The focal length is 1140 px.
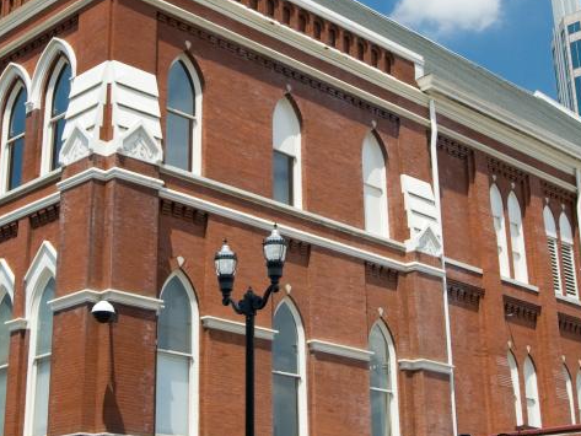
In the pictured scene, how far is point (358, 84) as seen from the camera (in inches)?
994

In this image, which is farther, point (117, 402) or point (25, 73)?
point (25, 73)

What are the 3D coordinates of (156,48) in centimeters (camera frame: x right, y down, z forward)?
(-245, -310, 2074)

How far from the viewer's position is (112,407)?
17744mm

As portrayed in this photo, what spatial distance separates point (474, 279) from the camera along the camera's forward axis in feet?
87.9

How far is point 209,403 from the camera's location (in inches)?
769

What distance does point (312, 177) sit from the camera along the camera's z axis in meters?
23.5

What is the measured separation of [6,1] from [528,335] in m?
14.7

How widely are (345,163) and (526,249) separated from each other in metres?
7.18

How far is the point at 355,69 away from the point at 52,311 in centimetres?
951

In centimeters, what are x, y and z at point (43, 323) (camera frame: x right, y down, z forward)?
(-431, 185, 1976)

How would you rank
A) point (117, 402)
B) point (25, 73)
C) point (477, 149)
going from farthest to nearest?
point (477, 149) → point (25, 73) → point (117, 402)

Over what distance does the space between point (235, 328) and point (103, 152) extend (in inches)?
158

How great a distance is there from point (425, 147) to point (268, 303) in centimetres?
732

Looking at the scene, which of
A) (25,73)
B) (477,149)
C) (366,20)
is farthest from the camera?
(366,20)

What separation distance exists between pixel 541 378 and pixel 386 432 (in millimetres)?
6655

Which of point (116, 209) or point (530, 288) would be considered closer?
point (116, 209)

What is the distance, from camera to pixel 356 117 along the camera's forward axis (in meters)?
25.2

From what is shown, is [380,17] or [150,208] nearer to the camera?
[150,208]

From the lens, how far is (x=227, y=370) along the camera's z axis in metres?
20.1

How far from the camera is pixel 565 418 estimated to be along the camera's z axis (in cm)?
2865

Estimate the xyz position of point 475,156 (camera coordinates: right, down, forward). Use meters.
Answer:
(4.50, -1.51, 28.42)

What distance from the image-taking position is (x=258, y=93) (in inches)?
901
